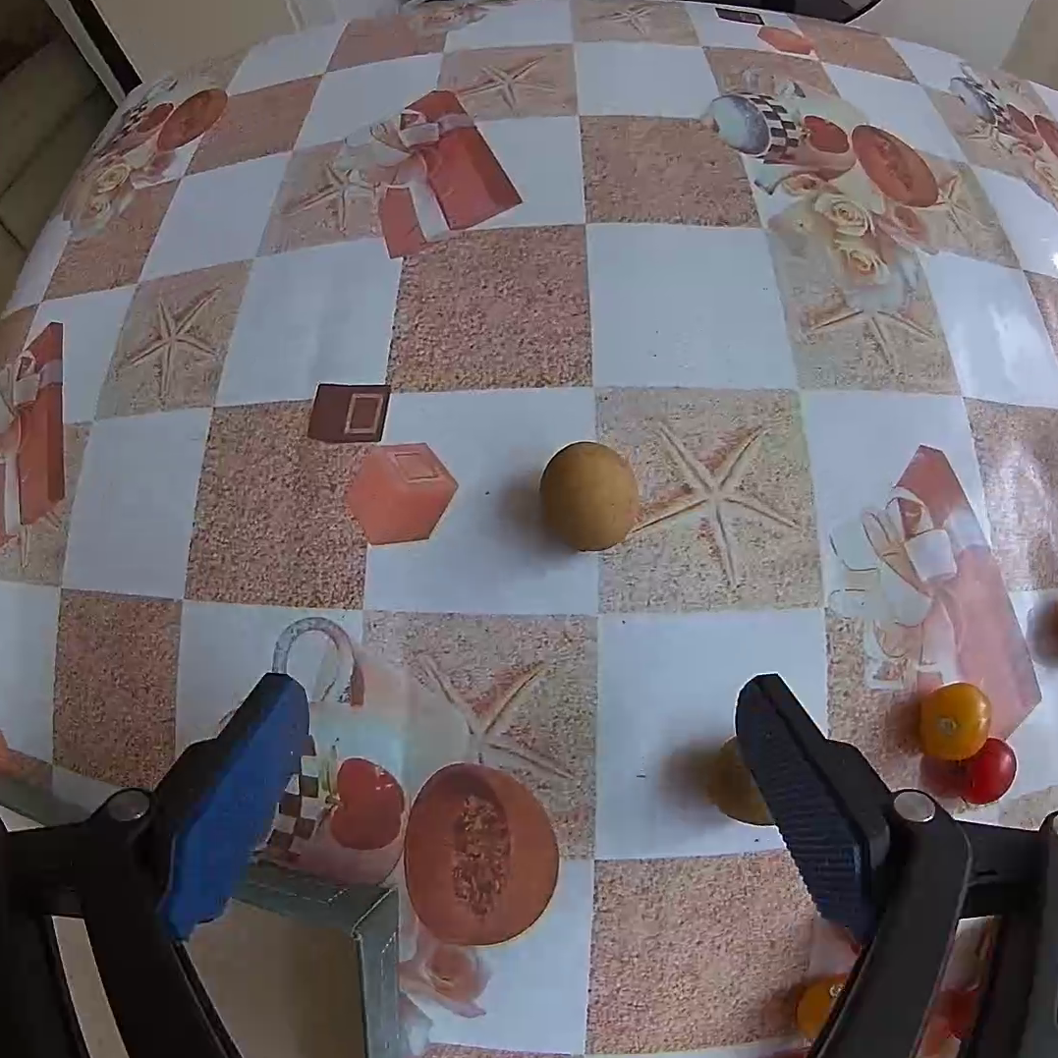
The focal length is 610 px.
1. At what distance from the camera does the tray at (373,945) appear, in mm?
About 114 mm from the camera.
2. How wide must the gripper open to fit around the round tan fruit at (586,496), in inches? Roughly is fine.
Close to 1 in.
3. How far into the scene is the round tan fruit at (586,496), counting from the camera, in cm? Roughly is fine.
About 14 cm.
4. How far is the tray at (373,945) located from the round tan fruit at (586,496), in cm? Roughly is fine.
12 cm
